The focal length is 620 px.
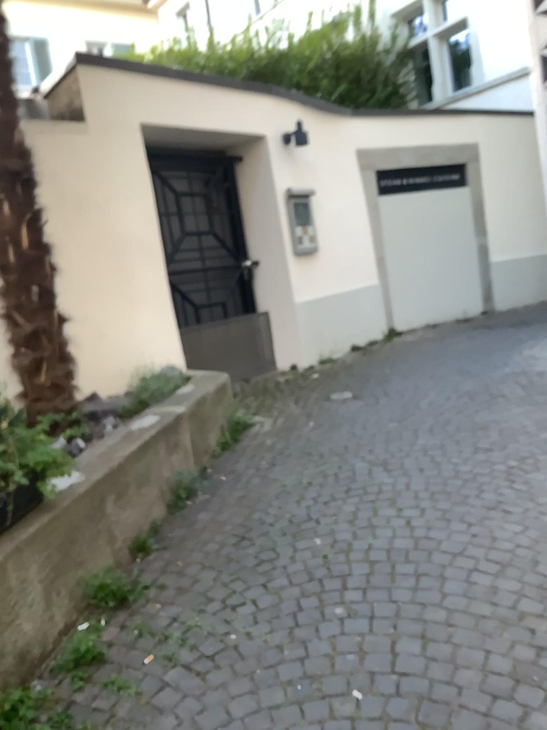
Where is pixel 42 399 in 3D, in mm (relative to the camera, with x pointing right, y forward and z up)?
(-1198, 3219, -220)

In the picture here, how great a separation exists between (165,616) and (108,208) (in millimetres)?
2953

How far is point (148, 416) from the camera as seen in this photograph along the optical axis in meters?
3.22

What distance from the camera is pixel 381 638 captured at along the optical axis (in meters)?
1.87

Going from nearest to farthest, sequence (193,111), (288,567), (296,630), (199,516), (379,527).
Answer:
1. (296,630)
2. (288,567)
3. (379,527)
4. (199,516)
5. (193,111)

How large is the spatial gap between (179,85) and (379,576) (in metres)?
3.97

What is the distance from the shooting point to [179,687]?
179 centimetres

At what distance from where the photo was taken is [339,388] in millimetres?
4906

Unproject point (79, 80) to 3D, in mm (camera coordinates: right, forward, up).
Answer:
(-1306, 4184, 1879)

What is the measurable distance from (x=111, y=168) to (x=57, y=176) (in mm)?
419

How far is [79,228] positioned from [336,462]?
2.29 meters

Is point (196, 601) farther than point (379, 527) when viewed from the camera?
No

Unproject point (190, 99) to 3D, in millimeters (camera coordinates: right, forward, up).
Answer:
(-635, 4816, 2008)

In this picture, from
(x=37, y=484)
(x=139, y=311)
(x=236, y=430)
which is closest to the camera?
(x=37, y=484)

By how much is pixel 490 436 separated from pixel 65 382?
234 centimetres

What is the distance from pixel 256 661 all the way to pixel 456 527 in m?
1.03

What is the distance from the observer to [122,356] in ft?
14.1

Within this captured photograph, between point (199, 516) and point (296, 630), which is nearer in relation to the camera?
point (296, 630)

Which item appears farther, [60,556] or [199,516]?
[199,516]

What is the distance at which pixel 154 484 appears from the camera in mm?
2928

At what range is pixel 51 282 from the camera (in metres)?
3.21

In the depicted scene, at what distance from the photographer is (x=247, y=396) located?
4891 mm

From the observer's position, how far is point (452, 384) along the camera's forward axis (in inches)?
179
